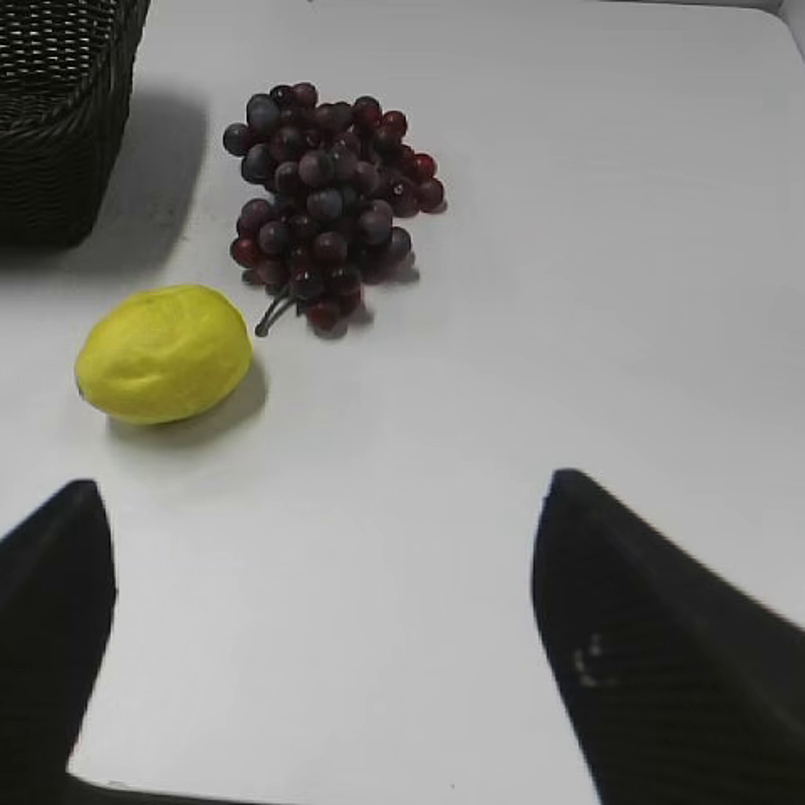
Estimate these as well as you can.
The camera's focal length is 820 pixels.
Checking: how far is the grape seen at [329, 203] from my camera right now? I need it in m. about 0.418 m
